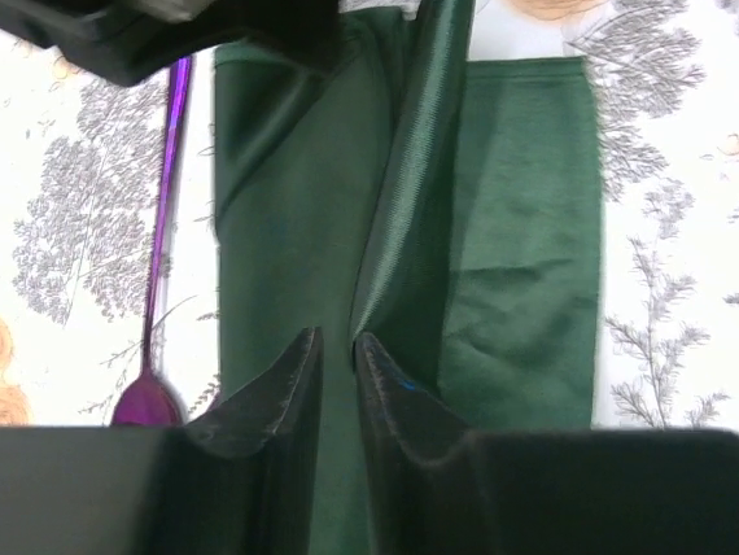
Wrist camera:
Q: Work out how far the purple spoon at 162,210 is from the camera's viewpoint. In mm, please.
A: 228 mm.
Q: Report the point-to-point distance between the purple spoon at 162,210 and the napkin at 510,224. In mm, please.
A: 152 mm.
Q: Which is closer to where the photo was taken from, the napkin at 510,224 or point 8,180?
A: The napkin at 510,224.
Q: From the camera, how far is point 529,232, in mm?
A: 199 mm.
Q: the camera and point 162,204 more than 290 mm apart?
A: Nope.
